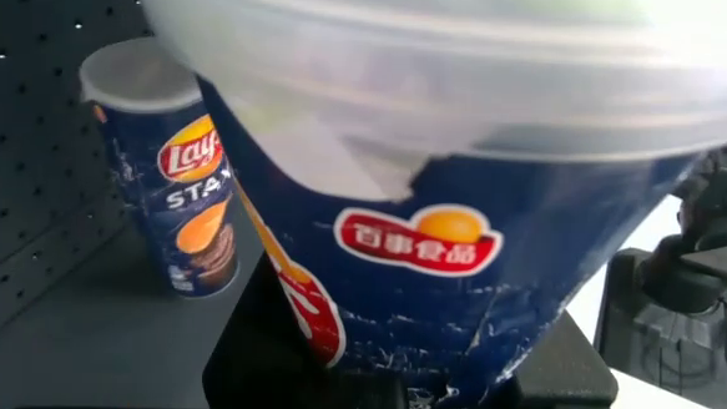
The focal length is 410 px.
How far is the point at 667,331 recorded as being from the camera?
0.513 metres

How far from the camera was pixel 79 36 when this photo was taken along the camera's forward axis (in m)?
0.261

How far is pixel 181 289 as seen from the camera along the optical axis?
1.101 feet

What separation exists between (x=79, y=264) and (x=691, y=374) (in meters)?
0.653

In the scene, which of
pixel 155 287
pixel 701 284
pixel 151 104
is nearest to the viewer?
pixel 151 104

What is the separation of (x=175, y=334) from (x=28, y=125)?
181 mm

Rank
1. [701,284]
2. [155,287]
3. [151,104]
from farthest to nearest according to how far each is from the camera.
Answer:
[701,284]
[155,287]
[151,104]

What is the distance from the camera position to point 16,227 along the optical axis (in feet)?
0.911

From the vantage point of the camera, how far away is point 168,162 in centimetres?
22.8

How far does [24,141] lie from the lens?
0.258 meters

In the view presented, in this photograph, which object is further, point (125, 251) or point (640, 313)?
point (640, 313)

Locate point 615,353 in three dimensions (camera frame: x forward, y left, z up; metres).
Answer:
(0.487, -0.294, -0.174)

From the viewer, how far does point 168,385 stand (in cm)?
29.8

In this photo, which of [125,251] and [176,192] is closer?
[176,192]

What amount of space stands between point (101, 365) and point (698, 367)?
61.9 centimetres

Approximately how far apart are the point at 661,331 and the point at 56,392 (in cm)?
62.5

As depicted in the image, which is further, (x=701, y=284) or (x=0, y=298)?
(x=701, y=284)

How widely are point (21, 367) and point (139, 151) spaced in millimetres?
201

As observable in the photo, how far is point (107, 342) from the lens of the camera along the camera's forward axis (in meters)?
0.310

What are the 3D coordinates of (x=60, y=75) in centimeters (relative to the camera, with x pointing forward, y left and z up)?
(26.0, 19.6, 8.4)

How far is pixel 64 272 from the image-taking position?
0.331 m

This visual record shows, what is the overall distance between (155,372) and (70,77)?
21.6 cm

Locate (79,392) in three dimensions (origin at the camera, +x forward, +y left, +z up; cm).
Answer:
(28.4, 20.1, -13.3)
